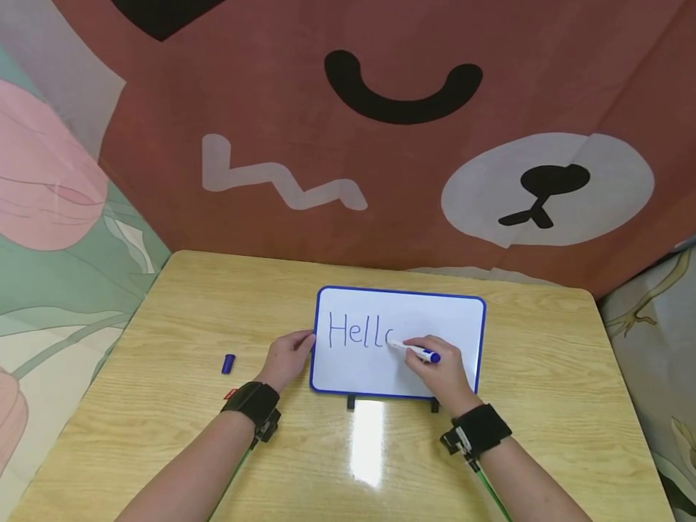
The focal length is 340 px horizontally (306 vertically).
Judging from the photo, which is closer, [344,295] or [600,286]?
[344,295]

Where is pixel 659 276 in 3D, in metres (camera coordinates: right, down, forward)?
(0.630, 0.036, 0.628)

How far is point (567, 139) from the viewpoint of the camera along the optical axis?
1.445 feet

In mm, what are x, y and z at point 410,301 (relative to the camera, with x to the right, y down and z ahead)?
(111, 79, 598)

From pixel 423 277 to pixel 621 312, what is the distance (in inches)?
17.58

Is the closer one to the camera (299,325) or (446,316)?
(446,316)

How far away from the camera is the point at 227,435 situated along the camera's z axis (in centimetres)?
43.7

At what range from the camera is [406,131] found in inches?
18.41

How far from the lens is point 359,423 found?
2433mm

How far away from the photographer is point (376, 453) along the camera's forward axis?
7.104 feet

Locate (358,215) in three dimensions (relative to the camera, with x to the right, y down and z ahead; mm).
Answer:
(19, -92, 627)

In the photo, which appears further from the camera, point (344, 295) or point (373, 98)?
point (344, 295)

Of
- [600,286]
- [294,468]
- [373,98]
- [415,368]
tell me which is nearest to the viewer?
[373,98]

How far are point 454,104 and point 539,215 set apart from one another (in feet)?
0.959

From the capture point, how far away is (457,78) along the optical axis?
15.42 inches

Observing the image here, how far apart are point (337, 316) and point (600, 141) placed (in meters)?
0.497

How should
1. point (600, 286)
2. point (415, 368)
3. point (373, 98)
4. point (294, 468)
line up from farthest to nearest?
point (600, 286) > point (294, 468) > point (415, 368) > point (373, 98)

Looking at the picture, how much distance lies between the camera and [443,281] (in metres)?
0.804

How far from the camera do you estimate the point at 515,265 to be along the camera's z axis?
72.8 cm

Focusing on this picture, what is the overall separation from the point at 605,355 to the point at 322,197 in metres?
0.683

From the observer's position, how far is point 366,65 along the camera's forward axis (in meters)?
0.392

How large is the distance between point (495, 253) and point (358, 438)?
84.40 inches

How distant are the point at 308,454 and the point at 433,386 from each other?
0.844 feet
